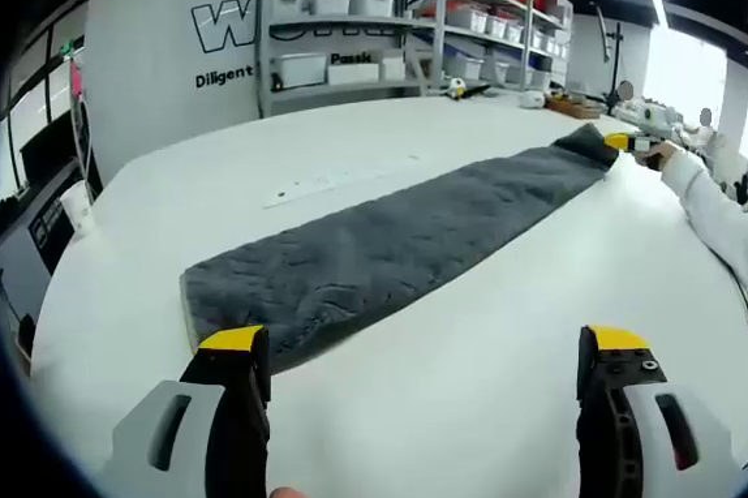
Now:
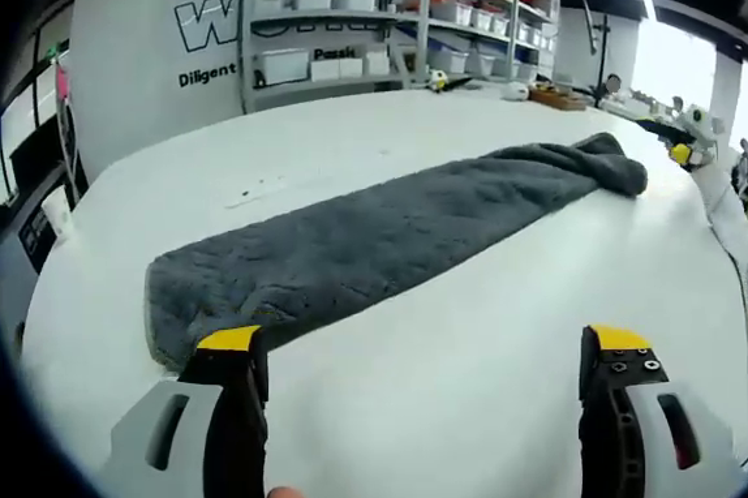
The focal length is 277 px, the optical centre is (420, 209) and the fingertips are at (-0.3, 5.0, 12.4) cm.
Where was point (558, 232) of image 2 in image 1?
[567, 232]
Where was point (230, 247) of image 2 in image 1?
[269, 253]
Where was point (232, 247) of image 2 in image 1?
[271, 253]
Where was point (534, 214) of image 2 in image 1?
[547, 213]
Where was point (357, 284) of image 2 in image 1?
[403, 281]
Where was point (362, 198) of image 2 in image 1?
[391, 202]
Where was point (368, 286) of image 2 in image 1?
[416, 280]
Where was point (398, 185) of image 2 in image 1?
[427, 189]
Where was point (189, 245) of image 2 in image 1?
[223, 253]
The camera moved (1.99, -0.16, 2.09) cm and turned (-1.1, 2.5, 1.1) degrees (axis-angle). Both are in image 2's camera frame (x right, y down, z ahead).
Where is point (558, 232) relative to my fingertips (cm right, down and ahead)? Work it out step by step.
In image 1: (567, 232)
Lens distortion: too large to triangulate
Estimated depth ≈ 27.6 cm
Right of the camera ≈ 15.1 cm
Down from the camera ≈ 2.5 cm
From the fingertips = (right, down, depth) - fingertips = (15.1, 2.5, 27.6) - (-0.3, 5.0, 12.4) = (15.4, -2.5, 15.2) cm
Between the fingers? no
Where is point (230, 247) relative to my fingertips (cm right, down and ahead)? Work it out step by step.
In image 1: (269, 253)
Lens distortion: too large to triangulate
Estimated depth ≈ 19.3 cm
Right of the camera ≈ -16.2 cm
Down from the camera ≈ 3.2 cm
From the fingertips = (right, down, depth) - fingertips = (-16.2, 3.2, 19.3) - (-0.3, 5.0, 12.4) = (-15.9, -1.8, 6.9) cm
Between the fingers? no
